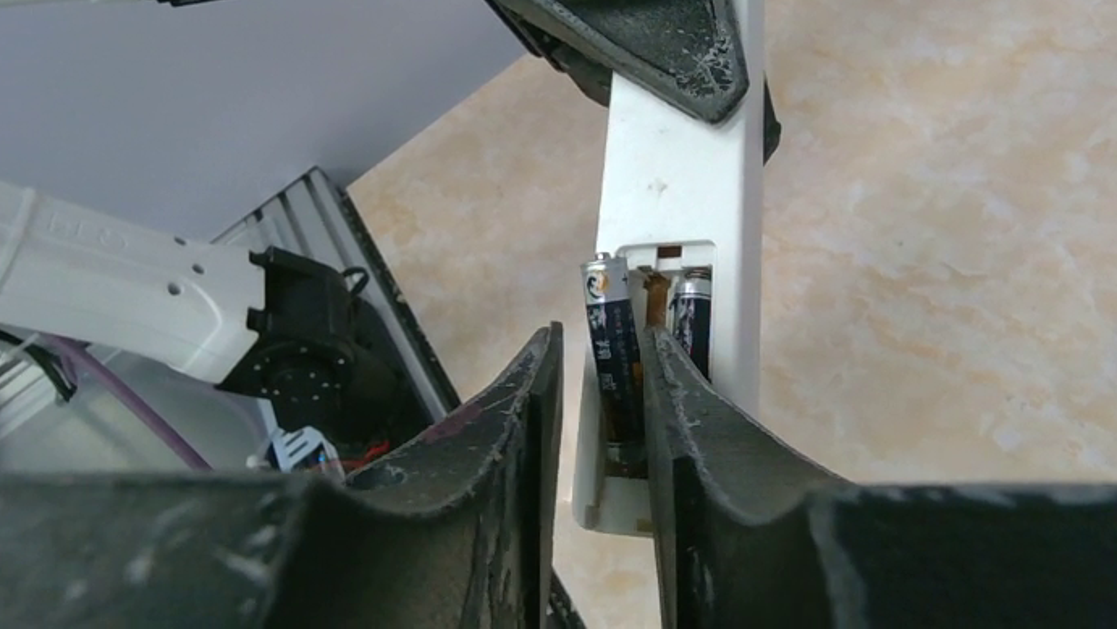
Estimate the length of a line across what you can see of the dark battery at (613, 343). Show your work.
Actual span ≈ 4.8 cm
Opposite edges: (601, 252), (632, 475)
Span in the image = √((632 - 601)² + (475 - 252)²) = 225 px
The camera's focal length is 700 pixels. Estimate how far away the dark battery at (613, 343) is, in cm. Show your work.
Distance = focal length · actual span / span in the image = 700 · 4.8 / 225 = 14.9 cm
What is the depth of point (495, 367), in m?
0.510
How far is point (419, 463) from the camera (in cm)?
7.8
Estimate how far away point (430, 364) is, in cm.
53.5
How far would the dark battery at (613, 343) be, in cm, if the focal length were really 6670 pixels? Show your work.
Distance = focal length · actual span / span in the image = 6670 · 4.8 / 225 = 142.3 cm
